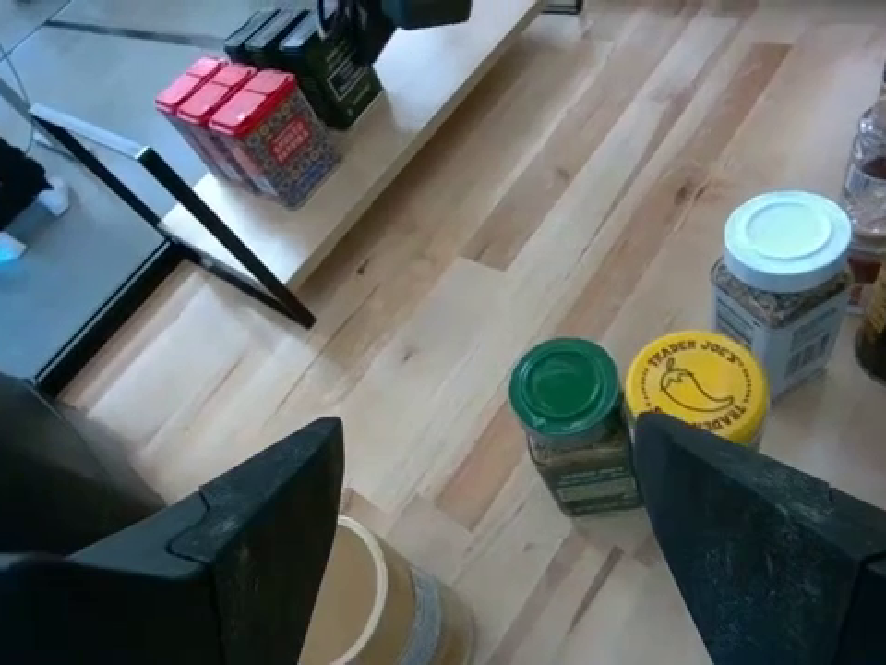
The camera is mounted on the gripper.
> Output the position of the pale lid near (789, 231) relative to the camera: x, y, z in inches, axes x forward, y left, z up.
(9.4, -5.7, 1.7)
